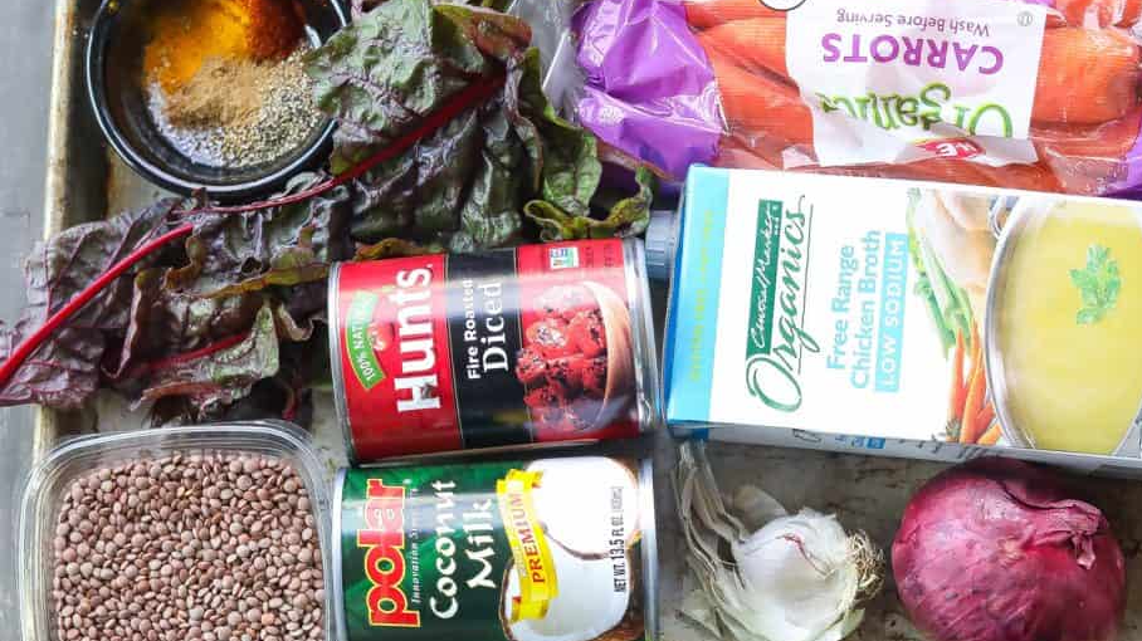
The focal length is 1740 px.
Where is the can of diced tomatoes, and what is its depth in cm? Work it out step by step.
Position in the image: (493, 350)
Edges: (331, 365), (650, 334)
Apparent size = √((650 - 331)² + (365 - 334)²) = 321 px
True size ≈ 10.9 cm
Depth = focal length × true size / apparent size = 1740 × 10.9 / 321 = 59.1 cm
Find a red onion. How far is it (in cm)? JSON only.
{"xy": [1010, 572], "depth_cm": 59.0}
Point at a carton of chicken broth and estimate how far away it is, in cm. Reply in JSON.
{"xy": [952, 322], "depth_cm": 59.0}
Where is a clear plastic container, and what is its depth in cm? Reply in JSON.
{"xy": [42, 591], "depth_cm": 62.7}
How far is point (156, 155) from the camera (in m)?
0.641
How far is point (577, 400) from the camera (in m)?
0.591
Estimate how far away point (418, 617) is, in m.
0.588
